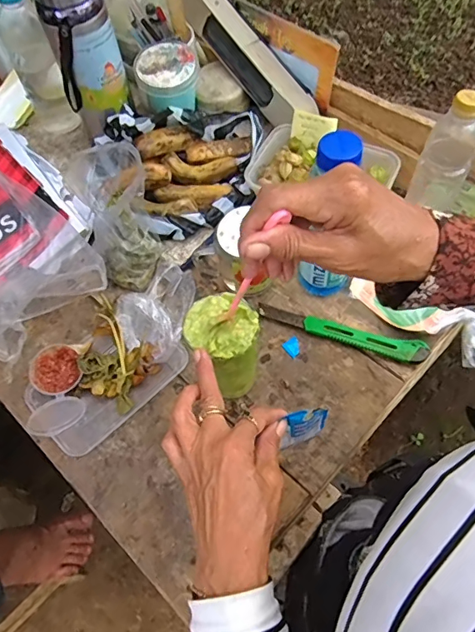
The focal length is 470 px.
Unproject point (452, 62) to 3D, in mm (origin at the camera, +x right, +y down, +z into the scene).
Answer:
(323, -383, 705)

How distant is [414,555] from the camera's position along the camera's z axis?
22.9 centimetres

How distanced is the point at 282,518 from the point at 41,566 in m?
0.541

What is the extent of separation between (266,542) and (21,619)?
3.493 feet

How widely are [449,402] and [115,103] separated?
1.147m

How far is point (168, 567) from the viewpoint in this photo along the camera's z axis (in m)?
0.444

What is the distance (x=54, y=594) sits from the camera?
1.187 metres

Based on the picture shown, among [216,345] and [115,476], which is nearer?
[216,345]

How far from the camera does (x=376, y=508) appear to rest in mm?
362

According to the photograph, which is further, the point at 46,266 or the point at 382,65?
the point at 382,65

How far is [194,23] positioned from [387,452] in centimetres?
111.6

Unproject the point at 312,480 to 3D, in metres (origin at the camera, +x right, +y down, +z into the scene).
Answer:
(0.077, 0.168, 0.480)

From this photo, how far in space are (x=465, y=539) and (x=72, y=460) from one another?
15.74 inches

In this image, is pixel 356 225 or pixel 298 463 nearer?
pixel 356 225

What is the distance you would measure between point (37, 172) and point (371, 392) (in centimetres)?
54.4

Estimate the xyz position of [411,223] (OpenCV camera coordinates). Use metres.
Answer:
(0.101, -0.054, 0.272)

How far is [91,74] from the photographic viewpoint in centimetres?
59.5

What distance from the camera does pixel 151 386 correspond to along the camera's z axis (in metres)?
0.549

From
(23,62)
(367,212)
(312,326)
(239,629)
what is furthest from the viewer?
(23,62)

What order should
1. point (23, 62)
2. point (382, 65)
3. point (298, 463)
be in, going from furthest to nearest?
point (382, 65), point (23, 62), point (298, 463)

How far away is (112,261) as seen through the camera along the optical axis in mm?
591

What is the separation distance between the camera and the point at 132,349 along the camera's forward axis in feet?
1.776

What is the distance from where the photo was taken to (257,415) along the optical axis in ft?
1.225
